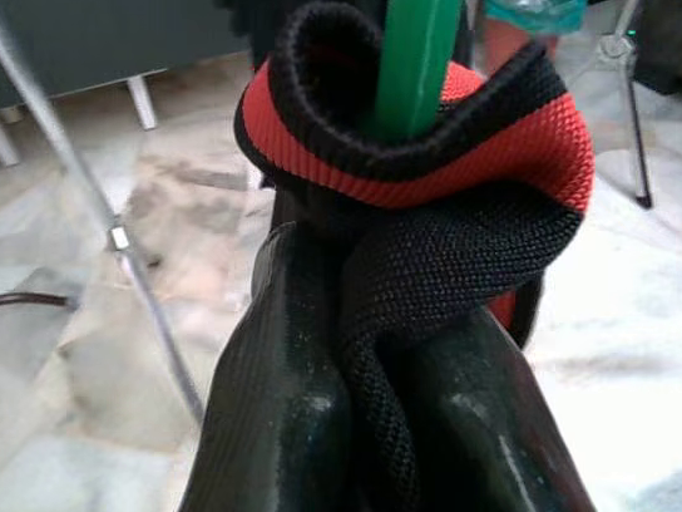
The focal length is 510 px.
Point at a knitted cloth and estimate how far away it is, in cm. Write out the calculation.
Pixel: (453, 216)
Endpoints: (343, 264), (592, 173)
Size in the image = √((592 - 343)² + (264 - 173)²) = 265 px
Actual size ≈ 3.2 cm
Distance from the camera = focal length · actual size / size in the image = 510 · 3.2 / 265 = 6.2 cm
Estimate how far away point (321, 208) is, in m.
0.070
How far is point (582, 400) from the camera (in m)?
0.855
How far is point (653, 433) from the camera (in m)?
0.819
